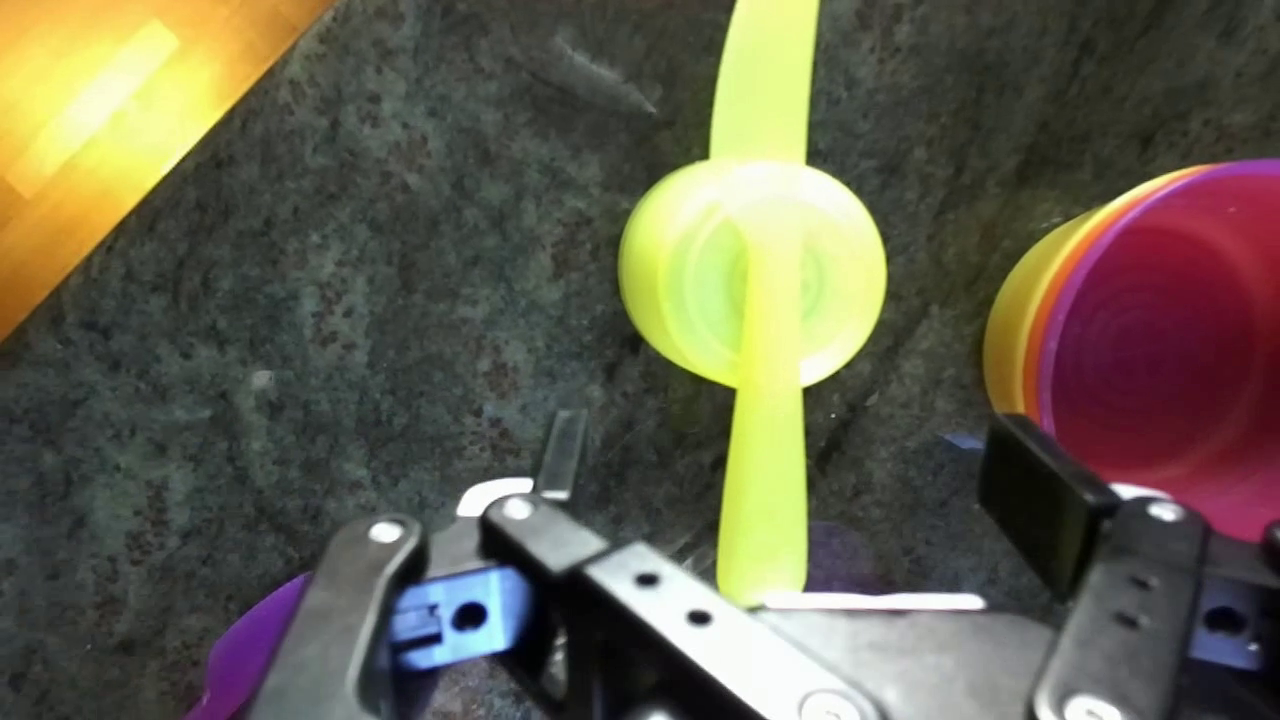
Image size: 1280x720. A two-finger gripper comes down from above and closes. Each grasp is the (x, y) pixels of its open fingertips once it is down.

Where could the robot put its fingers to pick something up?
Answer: [[619, 346], [898, 303]]

